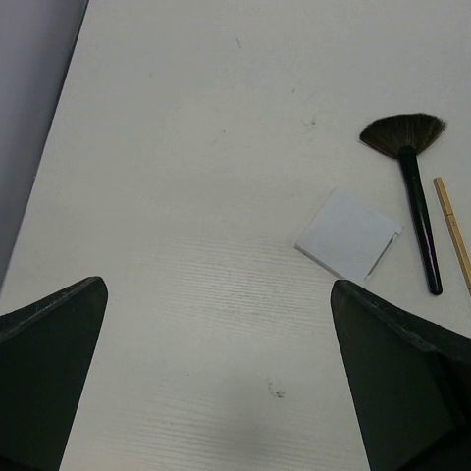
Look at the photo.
Operator: how far ahead of the gripper tips is the big black brush along its axis
Round it. Use a full sentence.
Robot: Looking down the gripper's axis, the fingertips are behind the big black brush by 25 centimetres.
Operator: Operator question: is the big black brush on the right of the gripper? Return a boolean.
Robot: true
Operator: From fingertips to the tan pencil, what's the distance? Round it. Use a full sentence.
Robot: The distance from the fingertips to the tan pencil is 31 centimetres.
